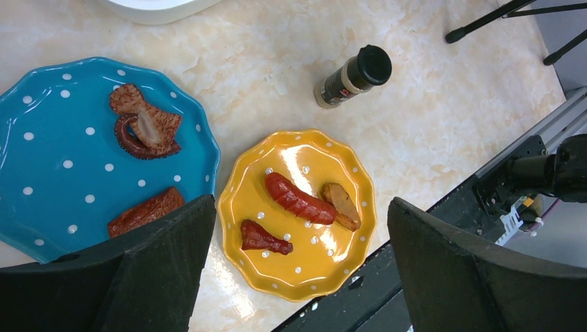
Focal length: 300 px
Rotating the image by a half turn, which half holds the blue dotted plate at pixel (x=72, y=179), right or left? right
If the image centre were the origin and the x-axis pointed right, would the blue dotted plate at pixel (x=72, y=179)'s x value be negative or positive? negative
